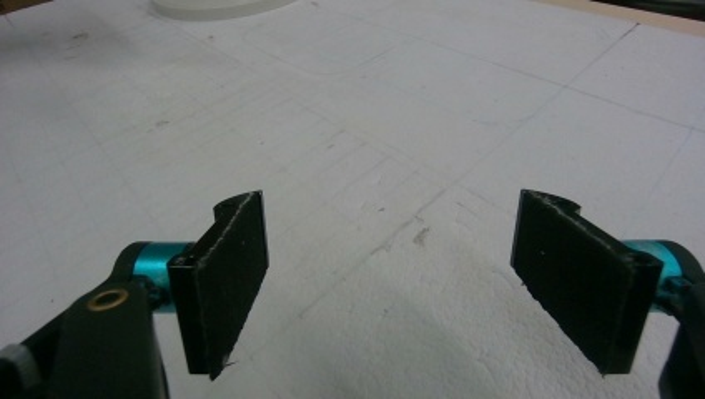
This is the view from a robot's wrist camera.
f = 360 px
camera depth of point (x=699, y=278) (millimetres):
68
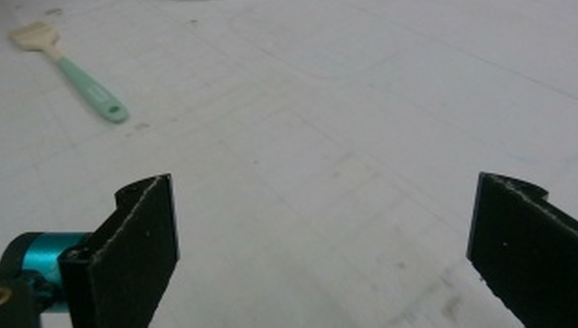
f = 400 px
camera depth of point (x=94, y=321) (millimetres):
67
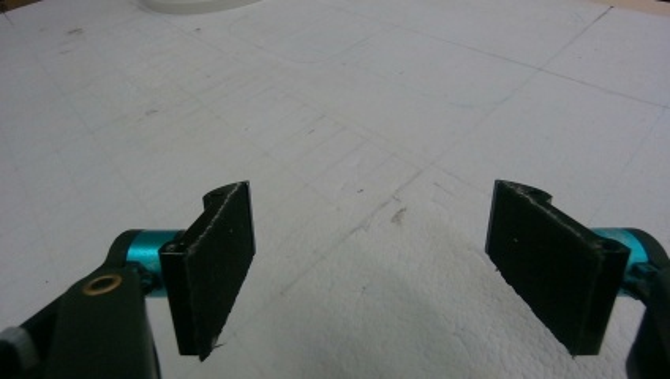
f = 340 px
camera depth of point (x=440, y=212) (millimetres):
162
